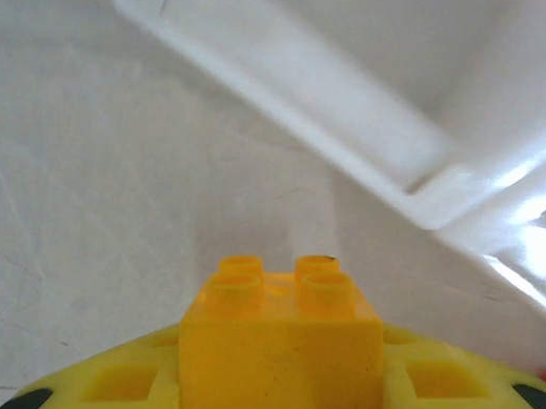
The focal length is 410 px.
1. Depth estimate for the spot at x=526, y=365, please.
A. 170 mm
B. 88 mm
A.
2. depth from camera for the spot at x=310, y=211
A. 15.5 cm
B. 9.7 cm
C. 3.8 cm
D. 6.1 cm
A.
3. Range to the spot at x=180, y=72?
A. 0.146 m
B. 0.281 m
A.
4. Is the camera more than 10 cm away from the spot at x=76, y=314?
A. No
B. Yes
B.
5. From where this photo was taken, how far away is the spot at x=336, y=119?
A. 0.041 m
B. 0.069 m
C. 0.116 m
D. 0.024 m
C.
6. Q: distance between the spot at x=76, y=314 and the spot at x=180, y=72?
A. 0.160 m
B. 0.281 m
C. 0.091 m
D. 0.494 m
C.
